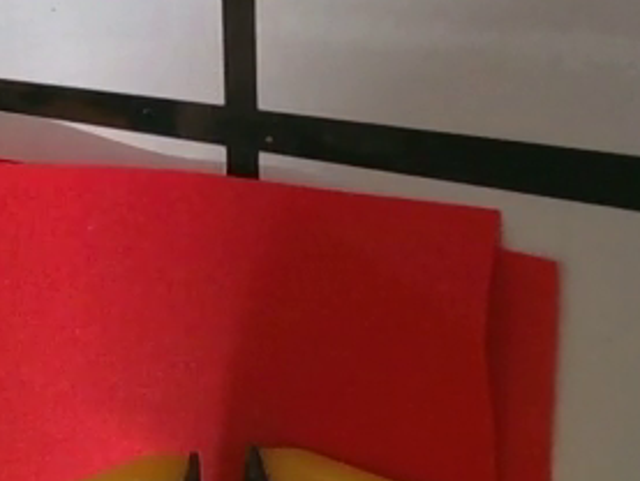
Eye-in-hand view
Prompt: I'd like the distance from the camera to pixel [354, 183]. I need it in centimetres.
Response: Around 8.0 centimetres.

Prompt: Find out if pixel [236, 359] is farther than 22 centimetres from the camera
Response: Nope.

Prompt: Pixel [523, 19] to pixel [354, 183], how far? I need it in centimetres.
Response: Around 2.0 centimetres.

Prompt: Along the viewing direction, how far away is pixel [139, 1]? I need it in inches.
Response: Around 3.5 inches.

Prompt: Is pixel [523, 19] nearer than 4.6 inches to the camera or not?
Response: Yep.

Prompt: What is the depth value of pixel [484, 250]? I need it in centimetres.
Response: Around 7.5 centimetres.

